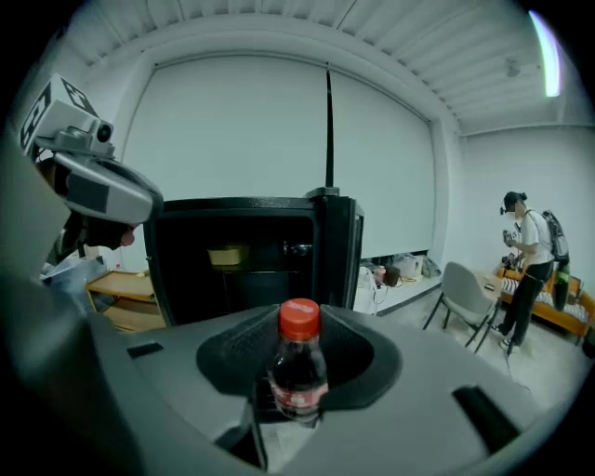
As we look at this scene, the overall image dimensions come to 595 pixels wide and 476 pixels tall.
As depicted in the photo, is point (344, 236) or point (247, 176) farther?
point (247, 176)

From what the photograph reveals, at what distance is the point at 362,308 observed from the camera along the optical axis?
117.8 centimetres

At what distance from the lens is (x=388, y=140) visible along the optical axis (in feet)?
3.897

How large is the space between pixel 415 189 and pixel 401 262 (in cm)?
92.5

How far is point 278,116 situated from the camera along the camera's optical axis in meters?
0.894

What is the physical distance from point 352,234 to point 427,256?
2.406m

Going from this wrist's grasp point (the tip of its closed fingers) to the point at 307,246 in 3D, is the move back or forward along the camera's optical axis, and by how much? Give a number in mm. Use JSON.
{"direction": "forward", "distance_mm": 187}

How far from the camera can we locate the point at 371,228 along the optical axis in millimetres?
1283

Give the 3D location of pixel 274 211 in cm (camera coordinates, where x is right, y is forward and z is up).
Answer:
(-4.4, 23.7, 4.4)

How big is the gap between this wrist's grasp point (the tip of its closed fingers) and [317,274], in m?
0.164

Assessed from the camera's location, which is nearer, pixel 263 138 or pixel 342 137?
pixel 263 138

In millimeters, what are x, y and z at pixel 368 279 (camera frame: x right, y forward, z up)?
(646, 1222, -398)

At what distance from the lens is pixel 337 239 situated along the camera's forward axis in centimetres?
21.3

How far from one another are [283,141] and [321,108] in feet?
1.681

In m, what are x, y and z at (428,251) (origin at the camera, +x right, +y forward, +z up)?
(1.948, 1.698, -0.216)

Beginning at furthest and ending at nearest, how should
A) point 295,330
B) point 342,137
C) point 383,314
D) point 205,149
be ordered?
point 383,314
point 342,137
point 205,149
point 295,330

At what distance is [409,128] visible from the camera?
4.124 ft

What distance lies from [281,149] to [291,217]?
3.132 feet

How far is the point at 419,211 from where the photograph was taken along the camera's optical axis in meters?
1.483

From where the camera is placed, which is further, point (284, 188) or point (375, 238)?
point (375, 238)

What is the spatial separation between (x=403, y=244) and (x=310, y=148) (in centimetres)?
147.2

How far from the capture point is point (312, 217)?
249 millimetres

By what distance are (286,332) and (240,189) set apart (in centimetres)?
101.7

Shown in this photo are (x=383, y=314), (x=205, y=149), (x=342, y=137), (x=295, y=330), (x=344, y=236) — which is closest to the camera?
(x=295, y=330)

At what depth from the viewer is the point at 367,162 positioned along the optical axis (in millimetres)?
1158

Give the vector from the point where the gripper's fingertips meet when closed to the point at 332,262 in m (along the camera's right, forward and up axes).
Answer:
(0.059, 0.116, 0.012)

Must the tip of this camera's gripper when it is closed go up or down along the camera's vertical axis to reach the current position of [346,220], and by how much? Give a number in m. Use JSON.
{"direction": "up", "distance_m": 0.078}
